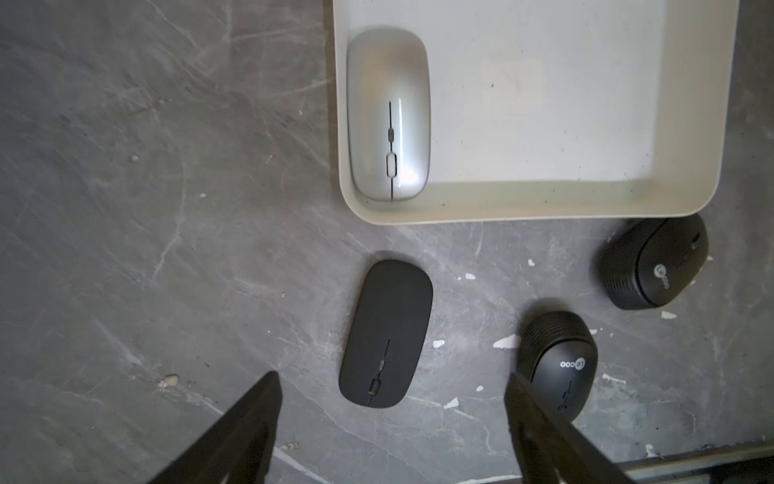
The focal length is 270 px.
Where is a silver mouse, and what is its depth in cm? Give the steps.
Position in the image: (388, 73)
Opposite edges: (348, 115), (430, 112)
Size in pixels = sqrt((430 - 348)^2 + (115 - 112)^2) = 82 px
Real size: about 5.8 cm
Distance from the camera = focal length * real size / size in pixels = 270 * 5.8 / 82 = 19.1 cm
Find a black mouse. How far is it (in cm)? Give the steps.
Position in the image: (391, 320)
Opposite edges: (368, 406), (406, 262)
Size in pixels = sqrt((406 - 368)^2 + (406 - 262)^2) = 149 px
Real size: about 11.5 cm
Distance from the camera = focal length * real size / size in pixels = 270 * 11.5 / 149 = 20.8 cm
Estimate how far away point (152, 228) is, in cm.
20.2
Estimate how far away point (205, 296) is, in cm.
21.1
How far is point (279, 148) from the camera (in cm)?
20.4
